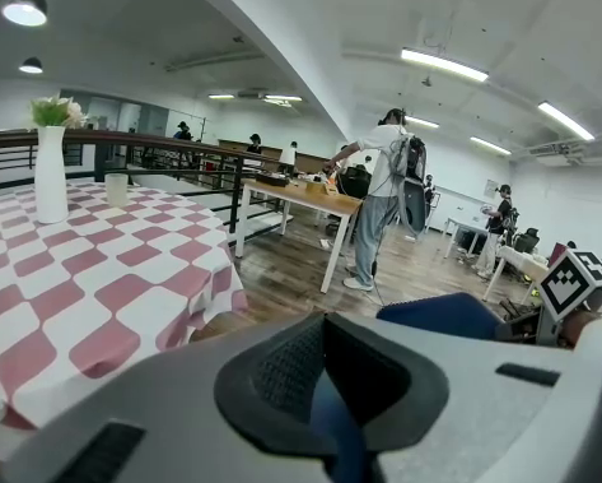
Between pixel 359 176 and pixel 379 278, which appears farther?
pixel 359 176

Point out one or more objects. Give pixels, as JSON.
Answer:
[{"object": "backrest", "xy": [447, 312]}]

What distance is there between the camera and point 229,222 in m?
2.065

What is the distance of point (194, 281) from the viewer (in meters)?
0.329

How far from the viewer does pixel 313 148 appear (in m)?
5.370

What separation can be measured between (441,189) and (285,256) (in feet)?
17.730

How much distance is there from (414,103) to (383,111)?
107.2 cm

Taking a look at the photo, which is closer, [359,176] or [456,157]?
[359,176]

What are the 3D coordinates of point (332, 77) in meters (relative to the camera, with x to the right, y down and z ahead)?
(0.541, -3.145, 2.903)

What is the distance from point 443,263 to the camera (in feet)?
9.752

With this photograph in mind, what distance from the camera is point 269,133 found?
5.492 meters

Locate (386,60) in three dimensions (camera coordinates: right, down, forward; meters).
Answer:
(1.561, -3.461, 2.539)

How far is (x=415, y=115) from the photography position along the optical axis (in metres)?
4.303

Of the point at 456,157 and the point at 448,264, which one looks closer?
the point at 448,264

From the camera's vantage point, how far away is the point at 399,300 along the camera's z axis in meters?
1.699

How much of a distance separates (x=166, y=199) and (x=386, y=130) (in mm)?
1656

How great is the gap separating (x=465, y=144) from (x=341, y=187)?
4.911 m

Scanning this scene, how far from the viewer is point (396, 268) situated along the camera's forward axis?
239.1 centimetres
